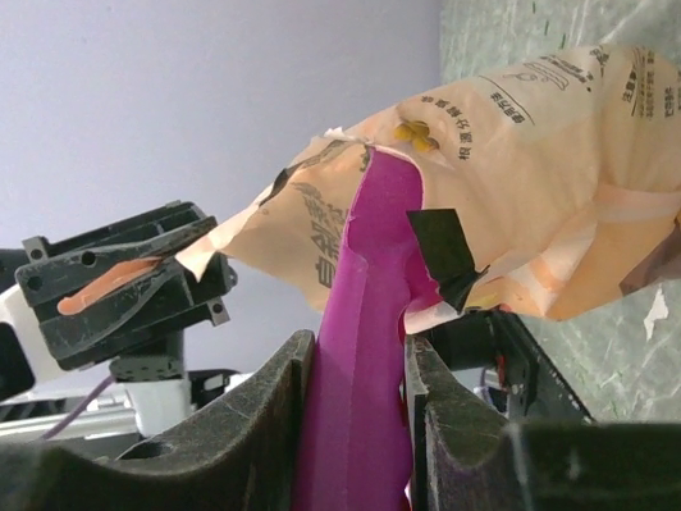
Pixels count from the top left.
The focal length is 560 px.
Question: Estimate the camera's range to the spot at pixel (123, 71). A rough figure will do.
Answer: 74 centimetres.

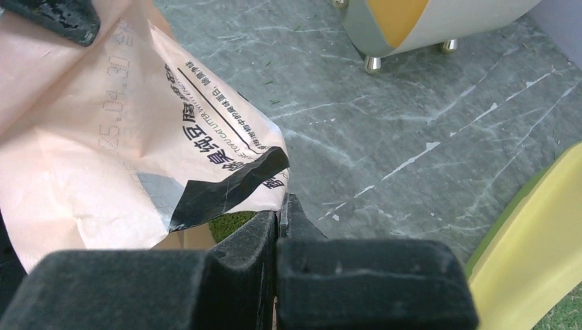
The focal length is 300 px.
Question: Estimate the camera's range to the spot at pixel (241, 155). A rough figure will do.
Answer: 15 centimetres.

